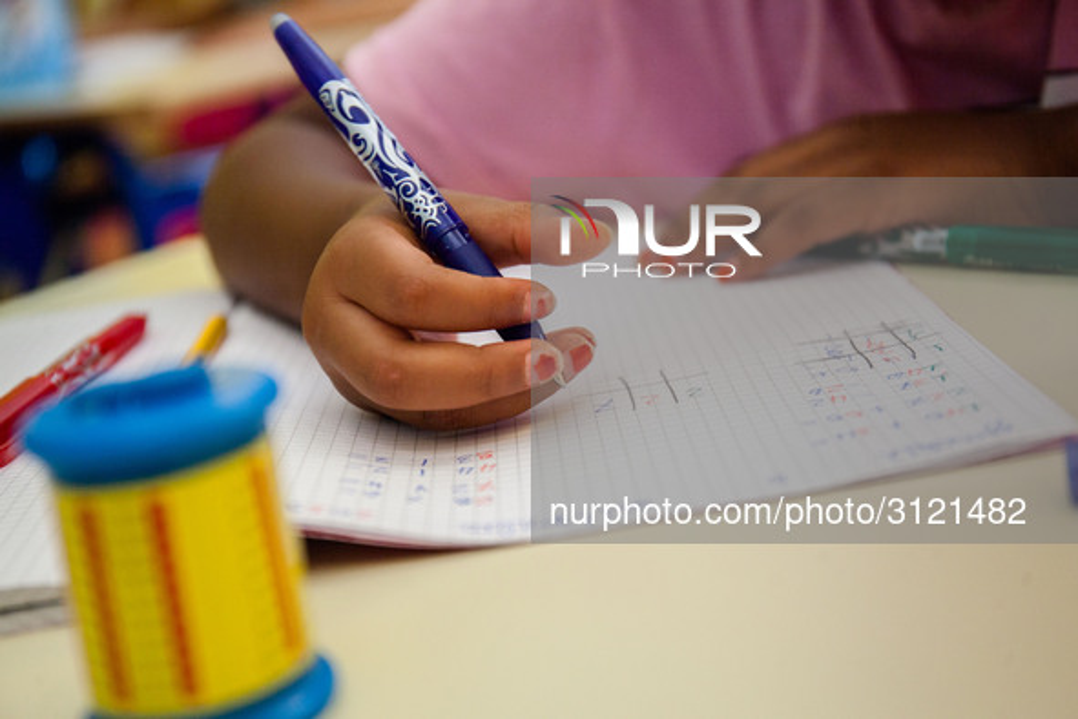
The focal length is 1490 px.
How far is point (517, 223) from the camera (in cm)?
40.8
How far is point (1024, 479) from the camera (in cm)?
35.7
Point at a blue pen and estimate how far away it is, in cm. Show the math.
Pixel: (389, 163)
Edges: (276, 17), (528, 338)
Apparent span = sqrt((528 - 276)^2 + (338 - 17)^2) = 408 px
Physical span ≈ 11.1 cm
Depth = focal length * physical span / apparent span = 1490 * 11.1 / 408 = 40.5 cm
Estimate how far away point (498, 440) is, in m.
0.401
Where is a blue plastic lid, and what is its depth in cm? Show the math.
Pixel: (150, 424)
Edges: (31, 451), (276, 395)
Apparent span = sqrt((276 - 31)^2 + (451 - 395)^2) = 251 px
Physical span ≈ 4.8 cm
Depth = focal length * physical span / apparent span = 1490 * 4.8 / 251 = 28.5 cm
